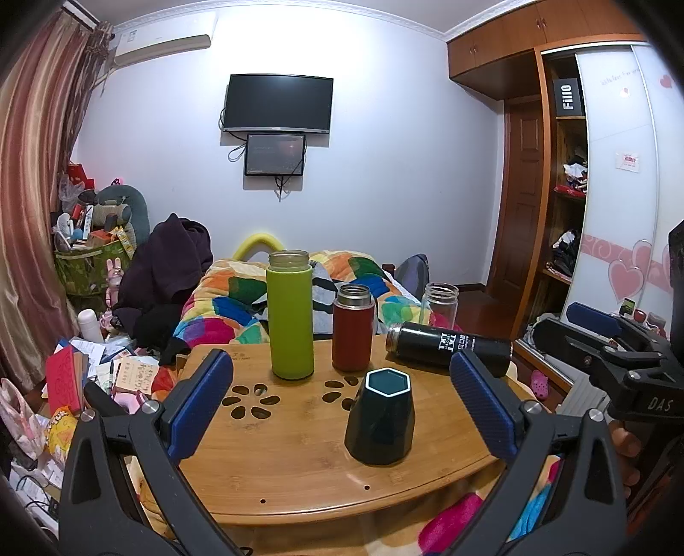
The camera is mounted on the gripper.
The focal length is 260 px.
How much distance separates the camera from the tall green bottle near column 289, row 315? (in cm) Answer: roughly 33.6 centimeters
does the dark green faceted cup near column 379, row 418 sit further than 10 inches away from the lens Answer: nope
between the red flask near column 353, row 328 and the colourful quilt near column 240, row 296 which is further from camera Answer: the colourful quilt
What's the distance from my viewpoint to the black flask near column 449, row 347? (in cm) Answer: roughly 37.1 centimeters
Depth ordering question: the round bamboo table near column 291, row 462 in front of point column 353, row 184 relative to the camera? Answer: yep
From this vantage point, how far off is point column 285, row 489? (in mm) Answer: roughly 182 millimeters
